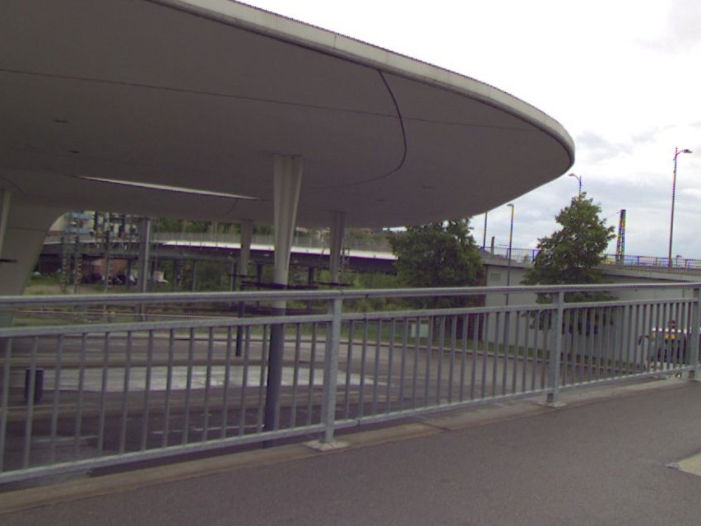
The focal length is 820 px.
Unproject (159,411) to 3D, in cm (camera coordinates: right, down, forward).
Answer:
(-573, 430, 2456)

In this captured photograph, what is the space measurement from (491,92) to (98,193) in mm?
24466

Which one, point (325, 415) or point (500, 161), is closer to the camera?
point (500, 161)

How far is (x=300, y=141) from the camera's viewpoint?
52.4 feet

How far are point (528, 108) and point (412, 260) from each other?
43.6m

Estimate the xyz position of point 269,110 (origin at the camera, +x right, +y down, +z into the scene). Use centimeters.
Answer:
(-137, -246, 1374)

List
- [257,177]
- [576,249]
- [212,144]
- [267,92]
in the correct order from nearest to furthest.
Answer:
1. [267,92]
2. [212,144]
3. [257,177]
4. [576,249]

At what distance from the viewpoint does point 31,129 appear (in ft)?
56.4

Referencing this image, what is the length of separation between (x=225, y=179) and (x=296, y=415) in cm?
757

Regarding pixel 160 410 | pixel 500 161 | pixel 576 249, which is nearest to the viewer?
pixel 500 161

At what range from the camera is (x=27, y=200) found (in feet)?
128

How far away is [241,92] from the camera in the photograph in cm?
1298

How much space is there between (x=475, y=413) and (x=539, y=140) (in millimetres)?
14339

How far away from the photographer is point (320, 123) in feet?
47.8

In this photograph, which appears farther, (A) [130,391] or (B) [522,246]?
(B) [522,246]

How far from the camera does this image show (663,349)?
817 centimetres

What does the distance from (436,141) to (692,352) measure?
28.2 feet

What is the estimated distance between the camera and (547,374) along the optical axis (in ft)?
22.7

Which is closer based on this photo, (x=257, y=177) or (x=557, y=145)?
(x=557, y=145)

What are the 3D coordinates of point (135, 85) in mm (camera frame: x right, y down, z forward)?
(-3262, -2587, 12404)

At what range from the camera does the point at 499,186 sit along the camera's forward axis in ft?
76.1

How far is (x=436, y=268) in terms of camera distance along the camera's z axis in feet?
199

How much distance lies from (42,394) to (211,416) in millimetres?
5740
